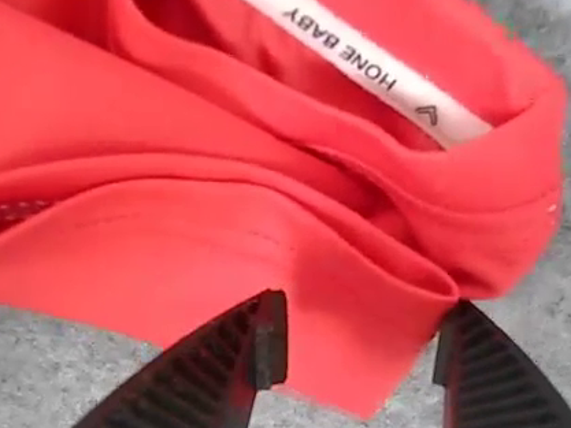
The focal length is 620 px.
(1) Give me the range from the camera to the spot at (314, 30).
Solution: Close to 13.3 cm.
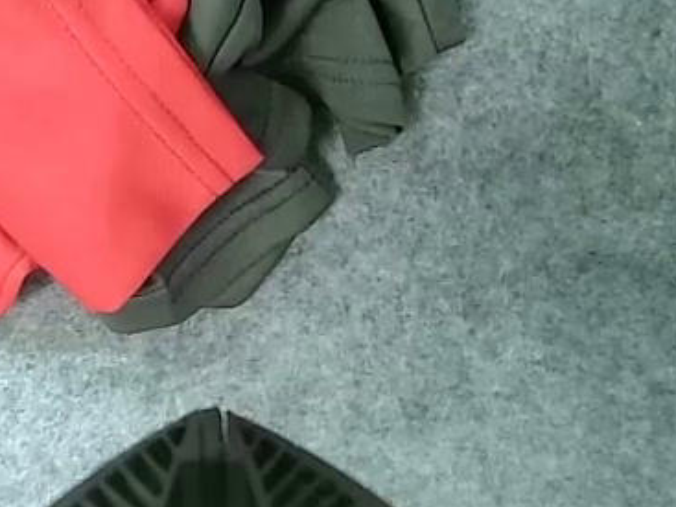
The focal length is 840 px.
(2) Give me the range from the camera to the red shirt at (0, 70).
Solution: Close to 17.0 cm.
